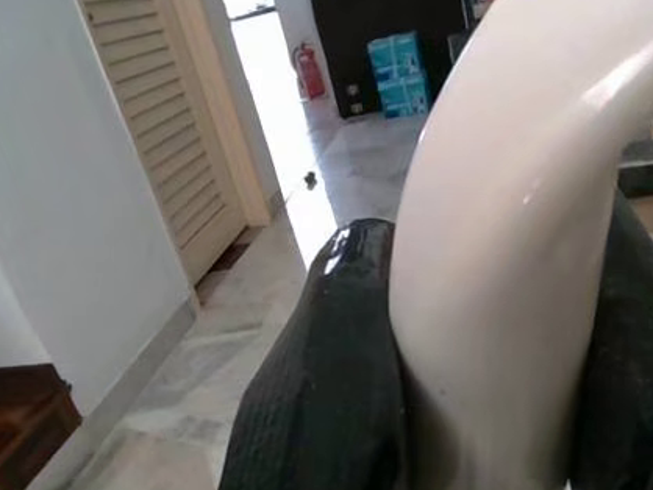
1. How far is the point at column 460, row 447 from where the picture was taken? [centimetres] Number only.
6.5
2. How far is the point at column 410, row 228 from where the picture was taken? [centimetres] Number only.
6.1
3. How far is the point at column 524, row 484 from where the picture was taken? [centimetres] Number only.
6.8
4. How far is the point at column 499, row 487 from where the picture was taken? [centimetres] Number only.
6.7
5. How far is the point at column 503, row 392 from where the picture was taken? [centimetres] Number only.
6.0
